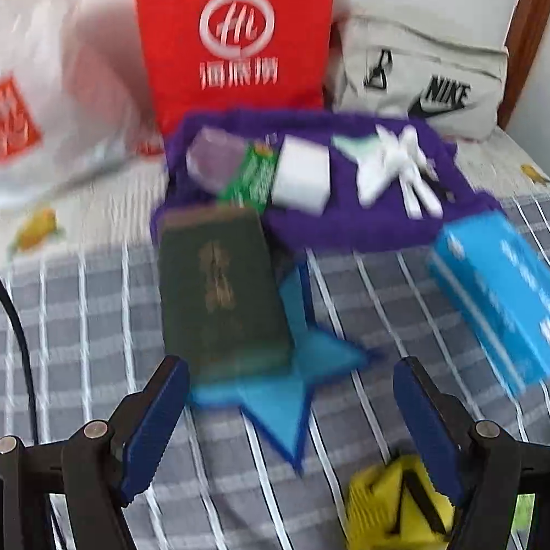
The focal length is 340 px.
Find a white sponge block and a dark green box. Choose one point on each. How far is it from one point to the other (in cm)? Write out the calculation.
White sponge block: pixel (300, 171), depth ≈ 31.0 cm
Dark green box: pixel (220, 288), depth ≈ 21.1 cm
Gap in the image plane ≈ 11.8 cm
Depth gap = 31.0 - 21.1 = 9.9 cm
Total distance = √(gap in the image plane² + depth gap²) = √(11.8² + 9.9²) = 15.4 cm
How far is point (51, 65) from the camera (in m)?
0.209
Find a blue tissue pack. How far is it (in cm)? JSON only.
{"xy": [509, 297], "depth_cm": 22.9}
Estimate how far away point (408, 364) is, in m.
0.102
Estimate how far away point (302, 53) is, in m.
0.349
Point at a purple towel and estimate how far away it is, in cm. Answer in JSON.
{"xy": [351, 226], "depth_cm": 29.1}
